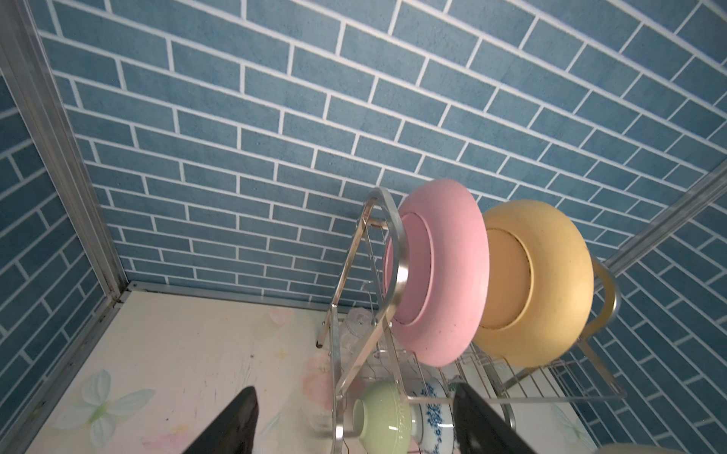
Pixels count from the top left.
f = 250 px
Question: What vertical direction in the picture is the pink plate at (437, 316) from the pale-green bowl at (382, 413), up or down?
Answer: up

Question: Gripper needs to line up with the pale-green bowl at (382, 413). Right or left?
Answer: right

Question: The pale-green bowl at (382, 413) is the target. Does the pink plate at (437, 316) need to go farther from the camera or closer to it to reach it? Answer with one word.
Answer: farther

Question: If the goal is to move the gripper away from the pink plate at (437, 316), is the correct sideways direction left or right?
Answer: left

